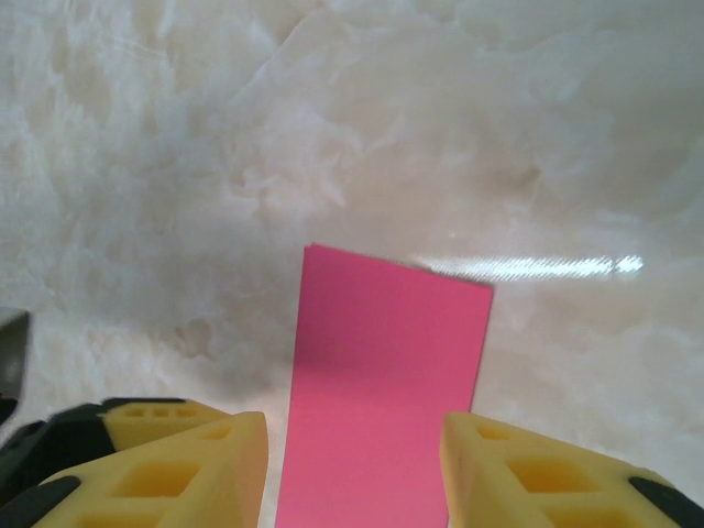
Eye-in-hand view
Distance of the spot at pixel <526, 157> relative to the spot at pixel <237, 510>, in m? Answer: 0.144 meters.
For this image, is the camera closer to the spot at pixel <156, 287> or not, when compared with the spot at pixel <659, 363>? Answer: No.
What's the z-distance of the spot at pixel <160, 414> from the camera, in m? Answer: 0.215 meters.
Is it the spot at pixel <156, 381> or the spot at pixel <526, 157> that's farther from the camera? Answer: The spot at pixel <156, 381>.
